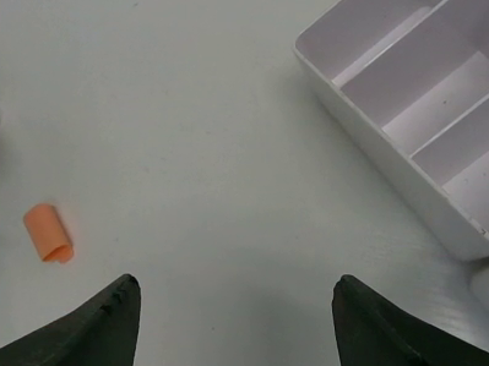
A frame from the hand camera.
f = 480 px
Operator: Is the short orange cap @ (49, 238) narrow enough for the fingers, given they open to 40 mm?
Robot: yes
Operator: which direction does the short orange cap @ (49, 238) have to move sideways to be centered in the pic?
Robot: right
